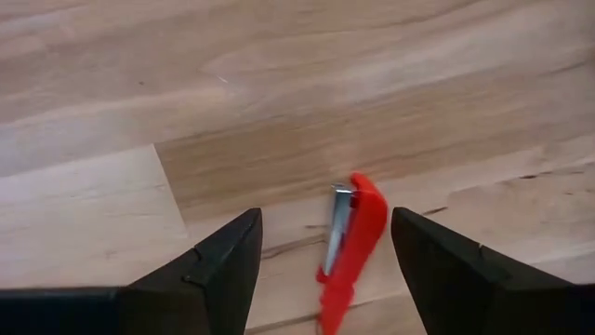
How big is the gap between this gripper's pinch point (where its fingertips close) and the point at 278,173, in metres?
0.025

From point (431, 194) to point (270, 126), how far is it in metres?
0.066

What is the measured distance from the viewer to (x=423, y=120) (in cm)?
10.5

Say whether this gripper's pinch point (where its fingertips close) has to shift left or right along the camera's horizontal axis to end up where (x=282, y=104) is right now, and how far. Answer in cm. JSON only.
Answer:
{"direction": "left", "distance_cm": 1.8}

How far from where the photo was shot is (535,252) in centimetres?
12.4

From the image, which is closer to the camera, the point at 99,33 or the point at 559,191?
the point at 99,33

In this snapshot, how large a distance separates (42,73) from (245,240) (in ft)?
0.287

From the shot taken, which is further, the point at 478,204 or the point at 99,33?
the point at 478,204

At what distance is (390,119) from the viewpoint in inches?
4.11

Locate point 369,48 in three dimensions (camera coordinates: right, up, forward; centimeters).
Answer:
(2.2, 3.8, 9.7)

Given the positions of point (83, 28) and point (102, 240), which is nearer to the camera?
point (83, 28)

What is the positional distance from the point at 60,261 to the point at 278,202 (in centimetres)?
9.3

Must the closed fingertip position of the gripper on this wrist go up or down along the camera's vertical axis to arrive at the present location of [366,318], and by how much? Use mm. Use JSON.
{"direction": "down", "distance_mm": 49}

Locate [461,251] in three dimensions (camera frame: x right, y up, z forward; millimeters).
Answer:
(38, -20, 71)

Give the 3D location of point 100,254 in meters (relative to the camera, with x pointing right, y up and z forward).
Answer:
(-0.081, -0.035, 0.120)

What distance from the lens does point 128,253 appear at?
0.394 feet

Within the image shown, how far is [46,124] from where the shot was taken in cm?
10.3

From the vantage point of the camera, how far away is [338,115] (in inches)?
4.09

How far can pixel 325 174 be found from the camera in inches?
4.35

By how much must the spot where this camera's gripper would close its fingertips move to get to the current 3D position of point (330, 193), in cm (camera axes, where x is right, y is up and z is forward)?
(0.0, 0.9, 0.4)

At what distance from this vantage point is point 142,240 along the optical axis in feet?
0.388

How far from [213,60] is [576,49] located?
12.0cm

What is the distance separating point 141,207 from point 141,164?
0.017 m

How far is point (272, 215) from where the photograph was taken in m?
0.116

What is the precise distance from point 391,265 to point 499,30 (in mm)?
93
